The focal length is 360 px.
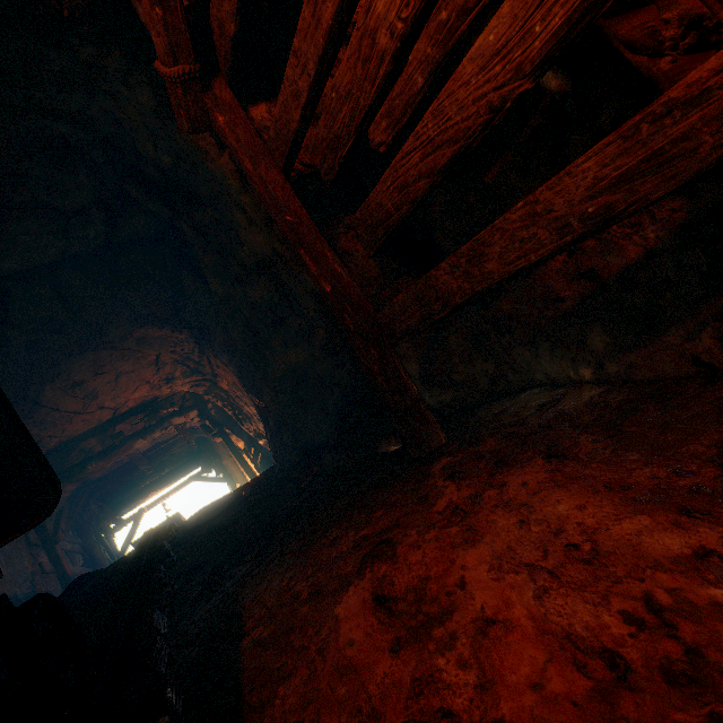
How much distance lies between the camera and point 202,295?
23.0 ft

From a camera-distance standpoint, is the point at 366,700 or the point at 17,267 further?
the point at 17,267

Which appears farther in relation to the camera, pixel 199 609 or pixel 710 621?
pixel 199 609

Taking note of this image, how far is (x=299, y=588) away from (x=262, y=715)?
466 mm

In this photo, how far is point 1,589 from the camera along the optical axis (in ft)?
21.8

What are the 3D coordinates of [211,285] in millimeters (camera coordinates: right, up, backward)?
(-2352, 1198, -5680)

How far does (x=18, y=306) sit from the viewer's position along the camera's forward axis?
18.7 ft

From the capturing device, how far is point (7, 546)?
24.2ft

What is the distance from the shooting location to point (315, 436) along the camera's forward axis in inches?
202

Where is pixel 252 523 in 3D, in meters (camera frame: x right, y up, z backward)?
(-1.06, -1.57, -3.51)

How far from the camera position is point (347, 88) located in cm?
171

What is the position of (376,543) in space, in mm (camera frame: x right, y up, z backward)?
(66, -785, -1556)

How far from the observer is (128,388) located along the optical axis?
8523 mm

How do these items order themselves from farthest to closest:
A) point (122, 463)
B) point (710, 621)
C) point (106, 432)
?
point (122, 463), point (106, 432), point (710, 621)

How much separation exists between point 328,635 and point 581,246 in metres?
1.98

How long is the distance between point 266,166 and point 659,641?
9.01 ft

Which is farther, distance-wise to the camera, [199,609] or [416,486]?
[199,609]

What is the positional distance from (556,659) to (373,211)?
1916mm

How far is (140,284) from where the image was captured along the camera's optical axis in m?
6.66

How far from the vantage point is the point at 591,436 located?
1.57 m

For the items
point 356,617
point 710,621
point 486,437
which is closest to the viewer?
point 710,621

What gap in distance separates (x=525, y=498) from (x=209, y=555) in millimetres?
3145

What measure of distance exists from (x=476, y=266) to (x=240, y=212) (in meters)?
3.31
